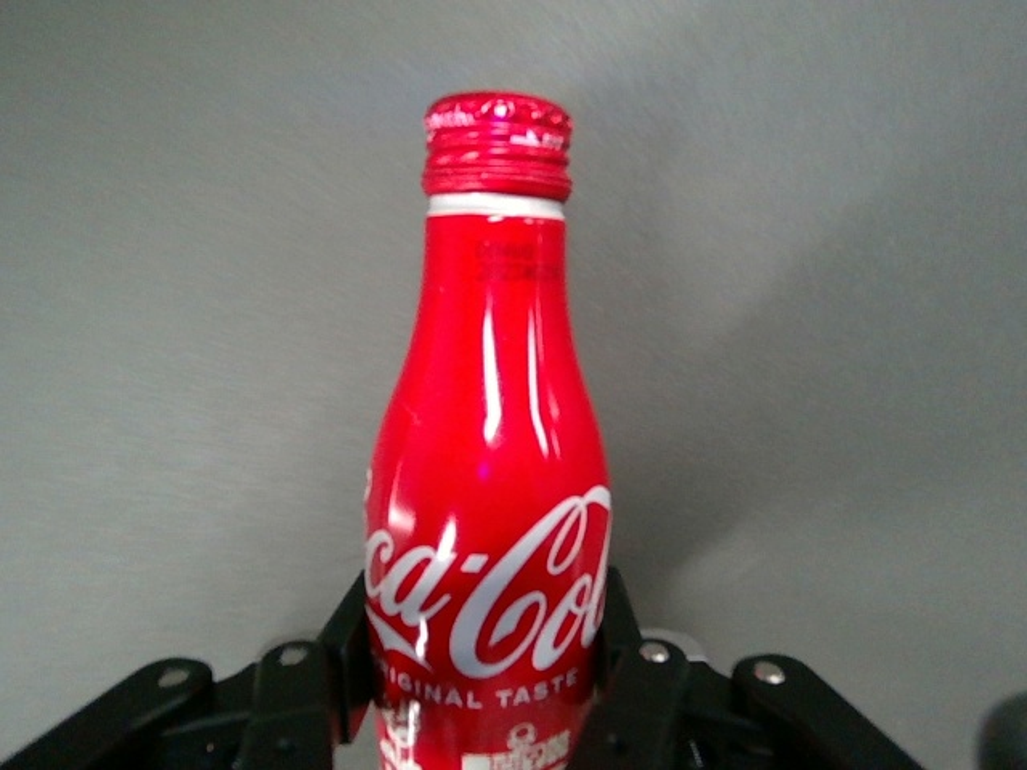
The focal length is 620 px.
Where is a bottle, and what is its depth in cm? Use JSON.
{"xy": [487, 504], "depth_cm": 9.8}
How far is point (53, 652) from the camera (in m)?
0.18
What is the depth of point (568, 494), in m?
0.10
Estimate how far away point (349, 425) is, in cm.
17.3
